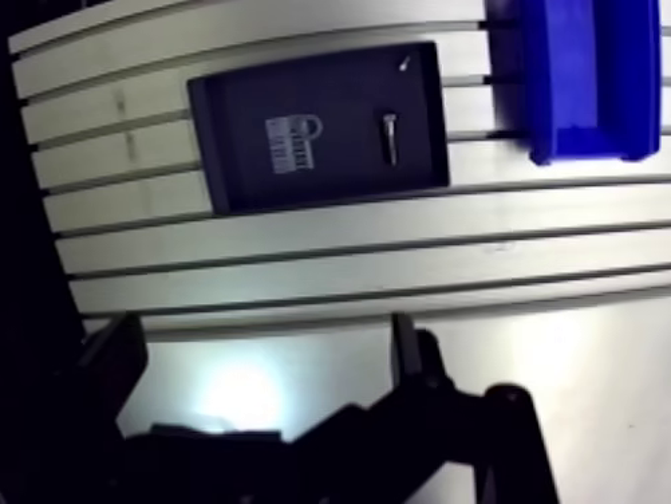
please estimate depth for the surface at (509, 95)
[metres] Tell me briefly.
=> In camera coordinates, the surface at (509, 95) has a depth of 0.423 m.
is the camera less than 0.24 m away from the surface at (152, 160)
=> No.
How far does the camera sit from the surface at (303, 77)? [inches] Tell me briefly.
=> The depth of the surface at (303, 77) is 16.7 in.
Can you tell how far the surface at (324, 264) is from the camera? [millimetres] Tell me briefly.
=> The z-distance from the camera to the surface at (324, 264) is 498 mm.
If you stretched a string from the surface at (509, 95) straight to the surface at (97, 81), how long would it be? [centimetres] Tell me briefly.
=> The real-world distance between the surface at (509, 95) and the surface at (97, 81) is approximately 38.8 cm.
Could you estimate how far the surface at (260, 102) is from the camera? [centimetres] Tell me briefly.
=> In camera coordinates, the surface at (260, 102) has a depth of 43.3 cm.
